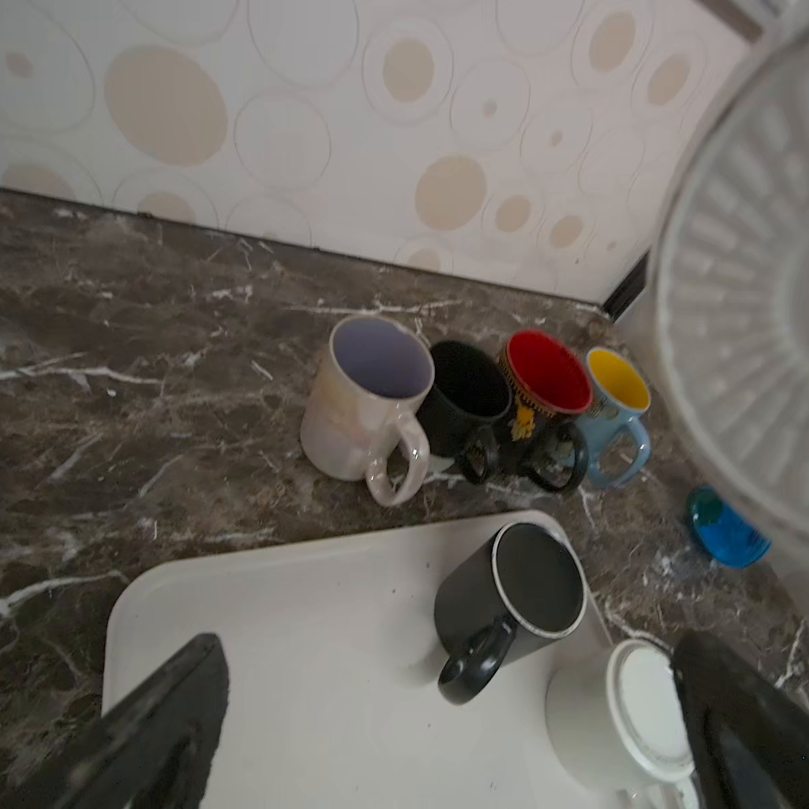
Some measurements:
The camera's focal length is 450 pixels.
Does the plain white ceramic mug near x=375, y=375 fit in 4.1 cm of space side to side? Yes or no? No
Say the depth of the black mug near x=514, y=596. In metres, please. Roughly 0.303 m.
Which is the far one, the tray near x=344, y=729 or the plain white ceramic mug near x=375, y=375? The plain white ceramic mug is the farther one.
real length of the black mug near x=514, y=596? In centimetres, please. Around 12.2 cm long.
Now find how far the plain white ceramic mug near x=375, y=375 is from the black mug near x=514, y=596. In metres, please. I'd say 0.208 m.
